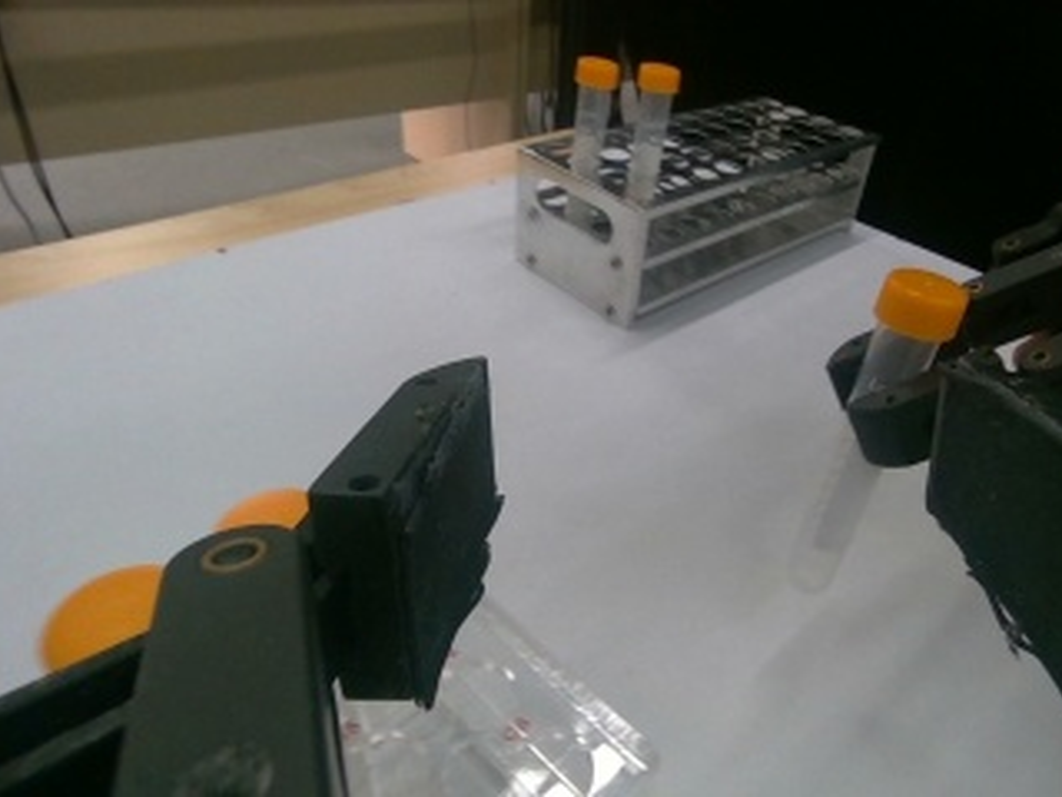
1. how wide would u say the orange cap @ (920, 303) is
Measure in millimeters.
20 mm
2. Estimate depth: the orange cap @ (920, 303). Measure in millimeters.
177 mm
